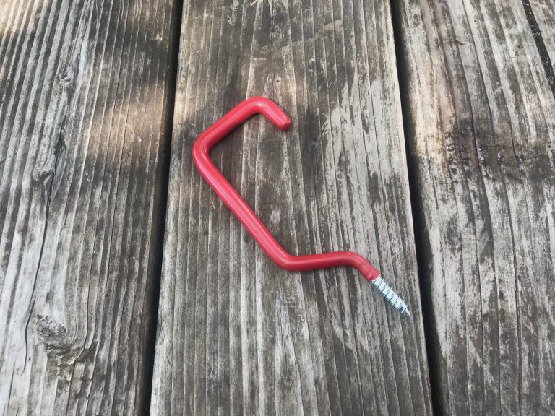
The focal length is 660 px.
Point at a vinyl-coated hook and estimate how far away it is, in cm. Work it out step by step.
Location: (254, 218)
Opposite edges: (210, 127), (403, 313)
Apparent size = √((403 - 210)² + (313 - 127)²) = 268 px
Actual size ≈ 15.7 cm
Distance from the camera = focal length × actual size / apparent size = 660 × 15.7 / 268 = 38.7 cm
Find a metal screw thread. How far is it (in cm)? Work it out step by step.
Location: (390, 296)
Opposite edges: (374, 279), (410, 315)
Apparent size = √((410 - 374)² + (315 - 279)²) = 51 px
Actual size ≈ 2.8 cm
Distance from the camera = focal length × actual size / apparent size = 660 × 2.8 / 51 = 36.2 cm
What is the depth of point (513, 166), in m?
0.388
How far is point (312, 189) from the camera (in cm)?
39.1
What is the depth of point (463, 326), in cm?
36.2
